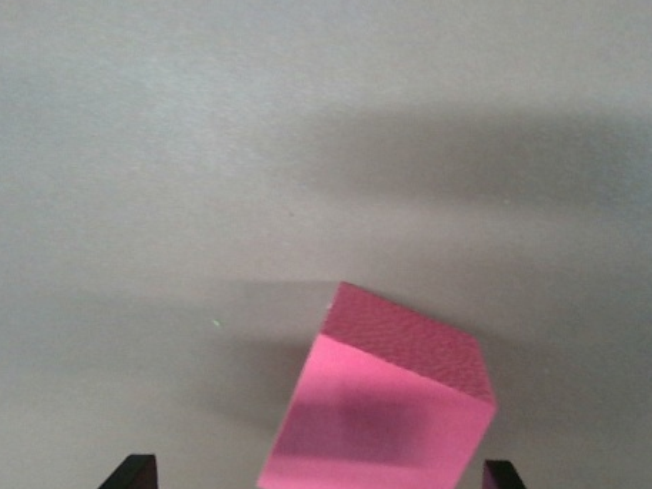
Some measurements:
Compute the depth of the surface at (335, 10) in camera coordinates. Report lengths in mm. Leave out the unit.
Answer: 205
How far does the camera sit from the surface at (400, 371), in mm? Leave out the unit.
Answer: 166
nearer the camera? the surface at (520, 404) or the surface at (0, 479)
Answer: surface at (520, 404)
Depth reading at the surface at (494, 446), in mm? Leave out the unit.
Answer: 230
distance from camera to the surface at (494, 462), in mm? Leave out the unit.
Answer: 141
Checking: how far is the surface at (76, 349) from my camera right now, in mm? Leave out the unit.
Answer: 245
Tell me how far it is between the surface at (76, 349) and the surface at (494, 462). Report lengths in mm. Leave out the unit.
Answer: 186
